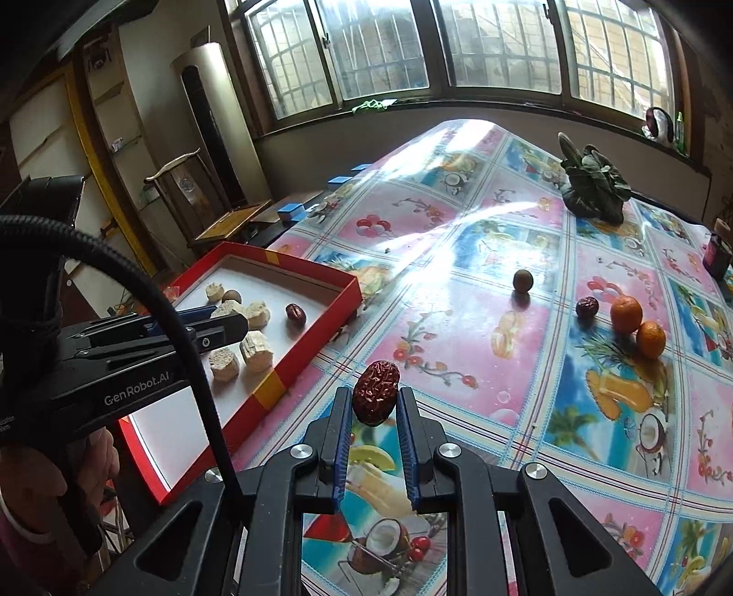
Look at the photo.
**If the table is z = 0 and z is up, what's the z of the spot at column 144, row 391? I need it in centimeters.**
roughly 12.3 centimeters

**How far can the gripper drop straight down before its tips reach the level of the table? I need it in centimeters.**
roughly 6.5 centimeters

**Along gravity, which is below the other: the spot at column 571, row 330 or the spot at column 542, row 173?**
the spot at column 571, row 330

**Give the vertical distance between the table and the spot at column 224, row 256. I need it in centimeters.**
roughly 1.9 centimeters

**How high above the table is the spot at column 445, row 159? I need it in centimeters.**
roughly 5.4 centimeters

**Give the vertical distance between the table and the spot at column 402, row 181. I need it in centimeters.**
roughly 3.9 centimeters

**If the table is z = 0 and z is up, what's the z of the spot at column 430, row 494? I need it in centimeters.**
roughly 10.5 centimeters

